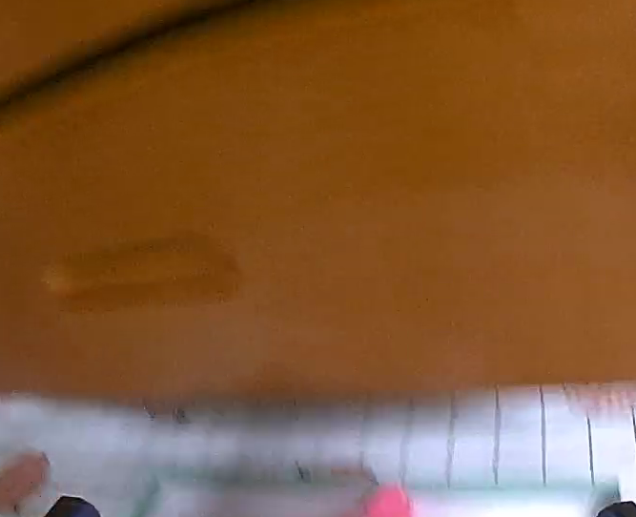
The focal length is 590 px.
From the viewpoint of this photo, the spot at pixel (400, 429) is 37.3 centimetres away.
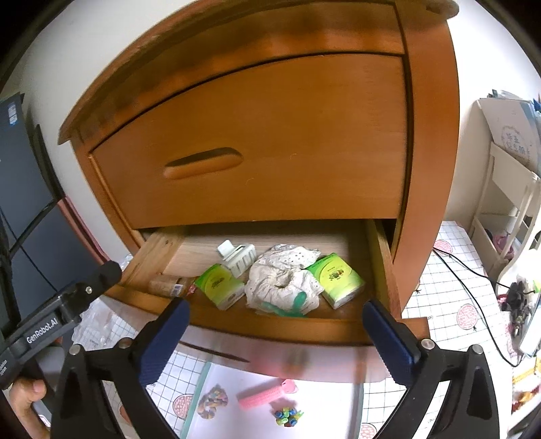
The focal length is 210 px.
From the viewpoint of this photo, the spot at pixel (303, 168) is 16.8 centimetres away.
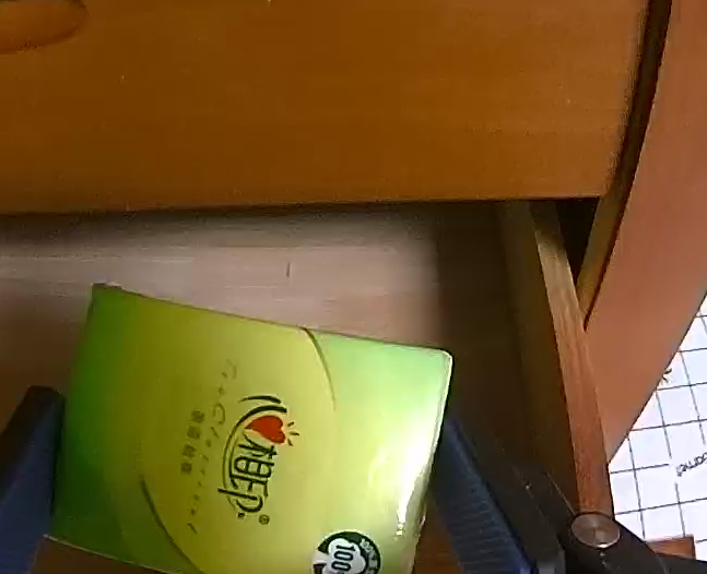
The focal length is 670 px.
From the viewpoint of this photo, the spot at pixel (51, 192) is 19.7 centimetres away.
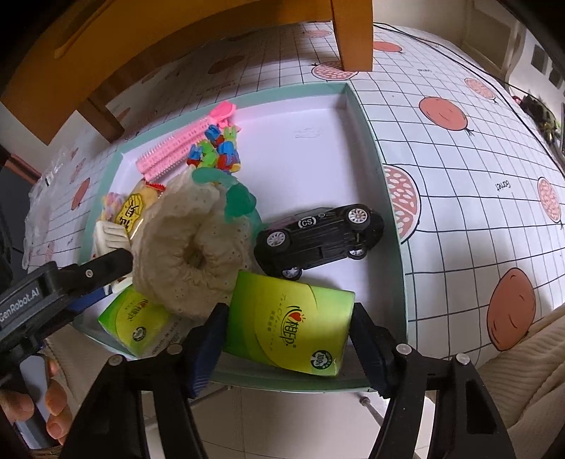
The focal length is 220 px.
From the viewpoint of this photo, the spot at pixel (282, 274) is 13.1 centimetres away.
